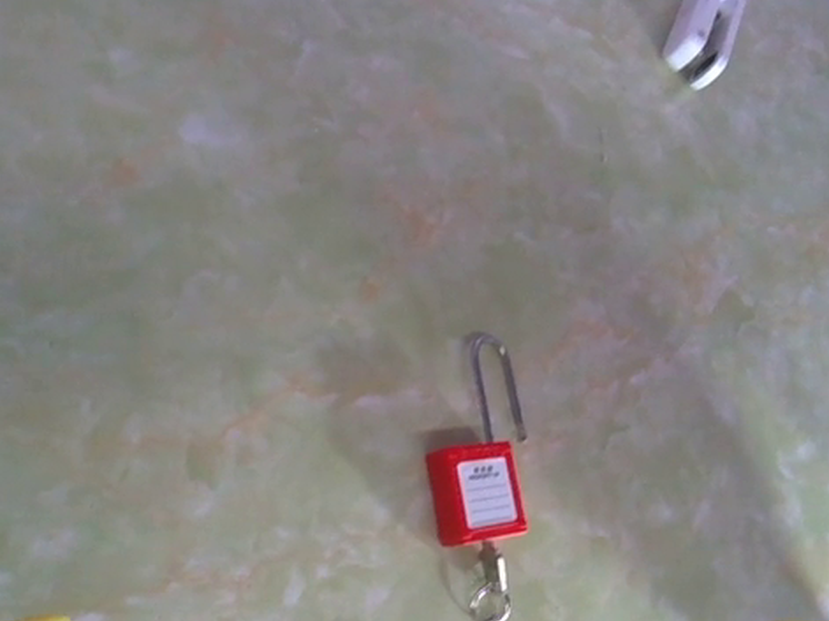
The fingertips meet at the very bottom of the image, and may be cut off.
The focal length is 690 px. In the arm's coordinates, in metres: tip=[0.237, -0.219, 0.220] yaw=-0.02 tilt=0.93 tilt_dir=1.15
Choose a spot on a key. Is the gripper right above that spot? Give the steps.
Key: pixel (493, 586)
Going straight down, the gripper lands at: (173, 612)
Gap right in the picture ≈ 0.149 m
Gap up in the picture ≈ 0.015 m
Picture right, in the arm's axes = (cos(yaw), sin(yaw)) = (cos(-0.02), sin(-0.02)) = (1.000, -0.020)
Picture up, in the arm's axes = (-sin(yaw), cos(yaw)) = (0.020, 1.000)
Move = gap right · picture right + gap up · picture up = 0.149 · (1.000, -0.020) + 0.015 · (0.020, 1.000) = (0.149, 0.012) m
Goal = tip + move = (0.237, -0.219) + (0.149, 0.012) = (0.386, -0.207) m
Distance to move = √(0.149² + 0.012²) = 0.149 m
Lined up (within 0.02 m)? 0.149 ≥ 0.02, so no
